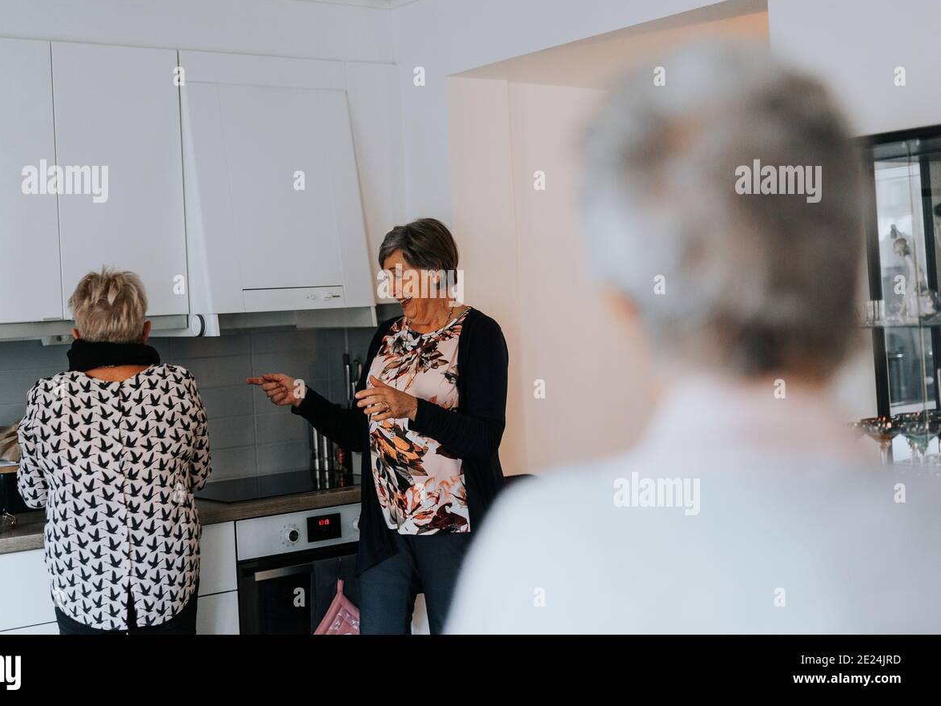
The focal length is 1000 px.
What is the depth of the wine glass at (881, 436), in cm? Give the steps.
Edges: (860, 420), (893, 461)
Actual size ≈ 10.9 cm
Apparent size = √((893 - 860)² + (461 - 420)²) = 53 px
Distance from the camera = focal length × actual size / apparent size = 1000 × 10.9 / 53 = 205.7 cm
